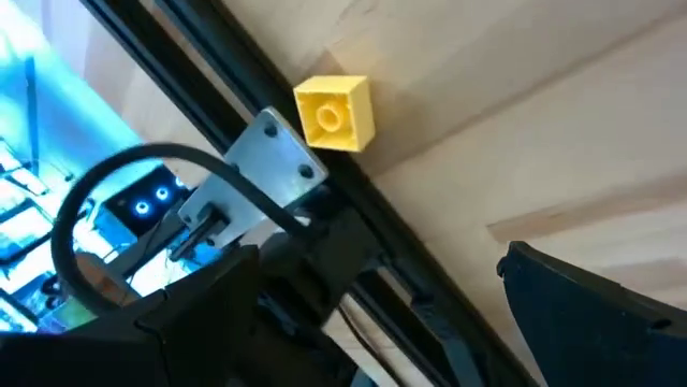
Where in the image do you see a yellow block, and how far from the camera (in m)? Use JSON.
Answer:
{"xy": [335, 111], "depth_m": 0.166}

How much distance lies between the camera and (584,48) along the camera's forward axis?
124 mm

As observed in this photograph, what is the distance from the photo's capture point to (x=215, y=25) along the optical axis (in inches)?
7.08

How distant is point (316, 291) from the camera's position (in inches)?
6.65

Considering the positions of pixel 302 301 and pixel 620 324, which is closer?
pixel 620 324

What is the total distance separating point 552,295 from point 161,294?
8.8cm

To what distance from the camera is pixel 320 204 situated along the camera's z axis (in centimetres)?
20.2

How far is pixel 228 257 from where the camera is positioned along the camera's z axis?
0.095 metres

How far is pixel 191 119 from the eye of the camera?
0.228 meters

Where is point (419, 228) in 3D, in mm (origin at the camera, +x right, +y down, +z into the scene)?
(45, 20, 216)

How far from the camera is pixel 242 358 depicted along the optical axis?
4.80 inches

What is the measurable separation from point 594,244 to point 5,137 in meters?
4.365

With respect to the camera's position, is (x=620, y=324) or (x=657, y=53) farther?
(x=657, y=53)

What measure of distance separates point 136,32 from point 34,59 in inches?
106.32

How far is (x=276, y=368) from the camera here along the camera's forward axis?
0.128m

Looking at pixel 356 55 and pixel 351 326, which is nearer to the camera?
pixel 356 55

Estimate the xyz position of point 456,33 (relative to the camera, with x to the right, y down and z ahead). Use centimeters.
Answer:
(4.5, -6.6, 14.1)

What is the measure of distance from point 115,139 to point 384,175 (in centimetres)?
252.0
